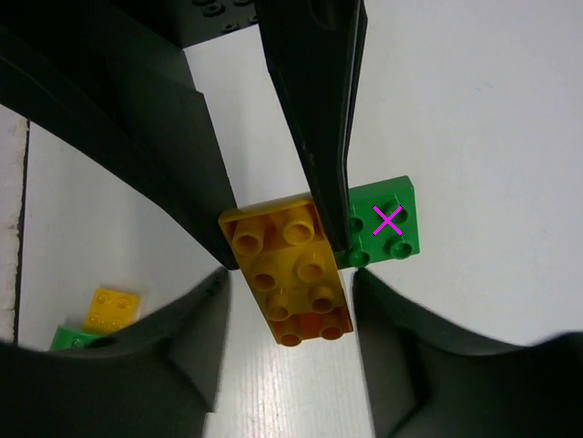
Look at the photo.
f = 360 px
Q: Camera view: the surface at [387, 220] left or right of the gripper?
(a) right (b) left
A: a
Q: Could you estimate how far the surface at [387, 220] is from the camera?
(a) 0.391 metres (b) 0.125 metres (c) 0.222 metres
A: b
